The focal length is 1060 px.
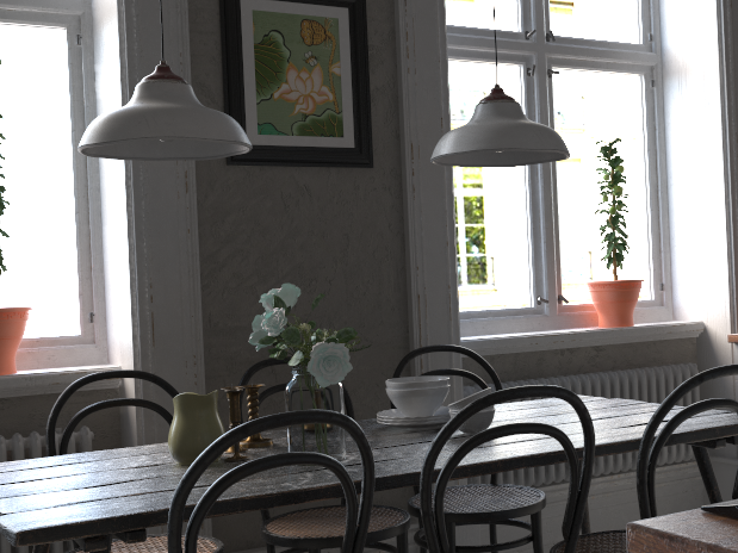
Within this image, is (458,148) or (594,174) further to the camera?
(594,174)

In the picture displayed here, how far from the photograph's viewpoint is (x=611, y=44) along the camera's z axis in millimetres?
4669

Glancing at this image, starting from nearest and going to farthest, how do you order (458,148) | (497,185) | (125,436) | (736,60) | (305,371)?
1. (305,371)
2. (458,148)
3. (125,436)
4. (736,60)
5. (497,185)

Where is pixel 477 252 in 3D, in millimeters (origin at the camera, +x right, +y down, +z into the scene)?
(875, -198, 8484)

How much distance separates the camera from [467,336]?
167 inches

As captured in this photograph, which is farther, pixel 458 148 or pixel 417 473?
pixel 458 148

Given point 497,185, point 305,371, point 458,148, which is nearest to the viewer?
point 305,371

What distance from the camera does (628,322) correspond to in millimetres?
4425

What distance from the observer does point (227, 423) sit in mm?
3463

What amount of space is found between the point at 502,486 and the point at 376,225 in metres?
1.00

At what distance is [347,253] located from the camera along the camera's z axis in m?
3.66

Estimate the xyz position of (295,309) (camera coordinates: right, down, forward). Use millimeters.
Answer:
(-244, 110, 3574)

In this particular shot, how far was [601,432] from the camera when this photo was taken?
2.65 meters

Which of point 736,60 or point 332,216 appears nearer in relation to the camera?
point 332,216

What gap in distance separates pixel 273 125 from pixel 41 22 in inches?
33.3

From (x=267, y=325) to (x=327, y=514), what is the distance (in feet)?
3.43

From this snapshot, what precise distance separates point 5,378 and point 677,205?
2.91 m

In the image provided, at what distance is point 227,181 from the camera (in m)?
3.49

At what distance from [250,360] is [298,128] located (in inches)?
31.1

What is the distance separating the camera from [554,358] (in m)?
4.28

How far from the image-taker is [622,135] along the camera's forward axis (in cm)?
916

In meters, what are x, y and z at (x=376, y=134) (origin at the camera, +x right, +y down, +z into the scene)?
(0.03, -0.50, 3.72)

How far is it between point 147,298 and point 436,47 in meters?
1.36
